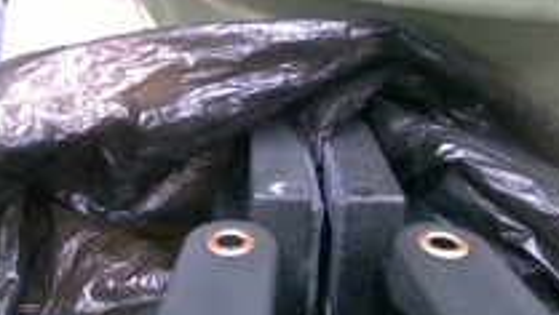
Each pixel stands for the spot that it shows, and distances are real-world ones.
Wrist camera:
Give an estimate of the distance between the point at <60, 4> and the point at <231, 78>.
~30.3 cm

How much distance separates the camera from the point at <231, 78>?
~9.4 cm

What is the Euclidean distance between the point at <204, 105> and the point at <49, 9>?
~30.1 cm

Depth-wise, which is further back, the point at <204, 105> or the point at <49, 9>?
The point at <49, 9>

